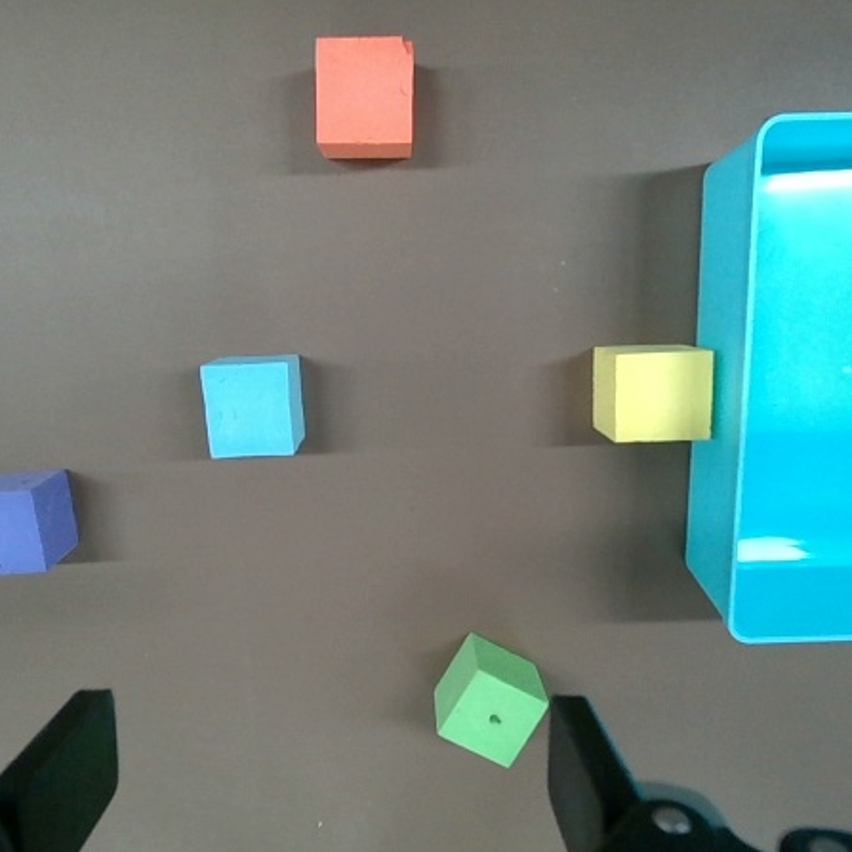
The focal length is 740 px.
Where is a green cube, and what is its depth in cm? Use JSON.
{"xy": [490, 702], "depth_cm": 52.7}
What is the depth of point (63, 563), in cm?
57.6
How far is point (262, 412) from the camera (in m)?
0.487
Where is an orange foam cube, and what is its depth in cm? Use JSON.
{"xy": [365, 73], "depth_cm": 44.4}
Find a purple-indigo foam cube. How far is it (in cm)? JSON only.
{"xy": [12, 521], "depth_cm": 50.3}
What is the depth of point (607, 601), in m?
0.573
